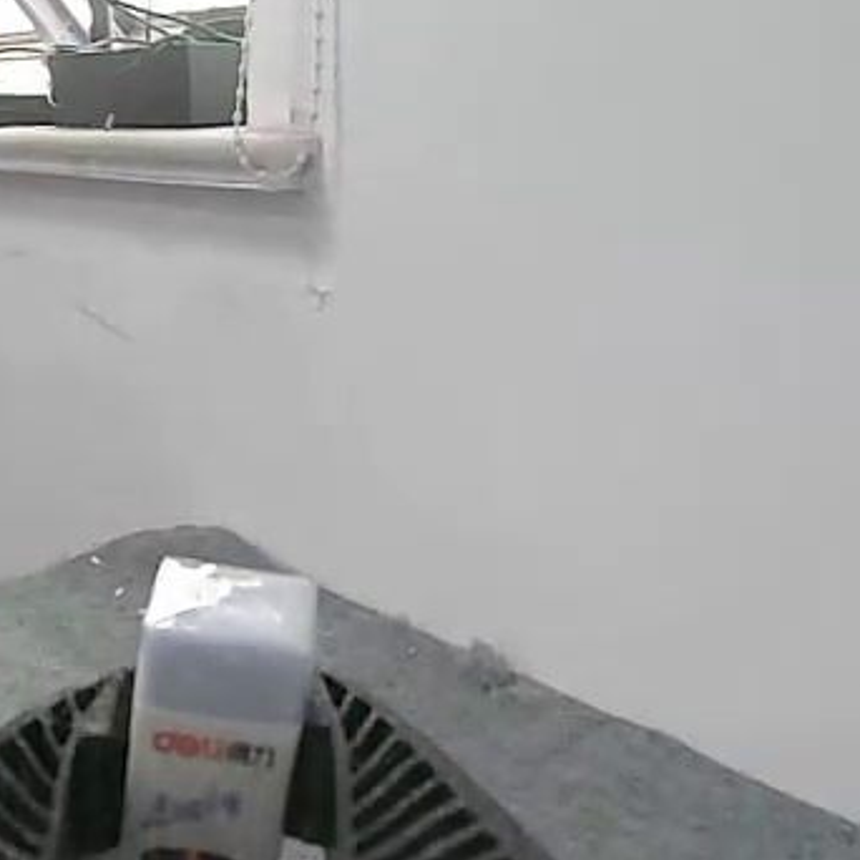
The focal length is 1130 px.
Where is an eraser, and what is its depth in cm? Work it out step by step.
Pixel: (220, 645)
Edges: (125, 810), (282, 832)
Span in the image = sqrt((282 - 125)**2 + (832 - 810)**2) = 159 px
Physical span ~ 1.6 cm
Depth = focal length * physical span / span in the image = 1130 * 1.6 / 159 = 11.4 cm
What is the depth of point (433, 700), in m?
0.60
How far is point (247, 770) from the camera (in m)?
0.12
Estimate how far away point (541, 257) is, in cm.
58.4
